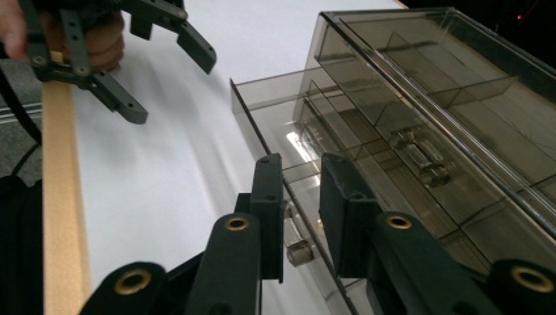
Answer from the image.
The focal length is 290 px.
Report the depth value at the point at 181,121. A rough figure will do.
Roughly 0.25 m
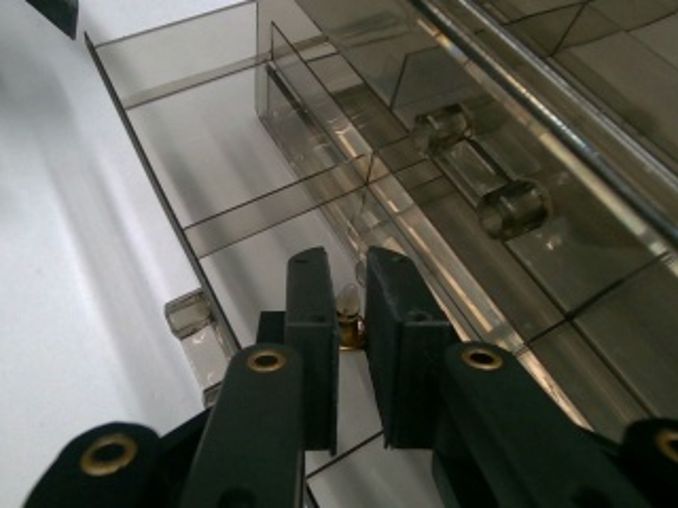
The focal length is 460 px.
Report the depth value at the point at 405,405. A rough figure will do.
Roughly 0.08 m
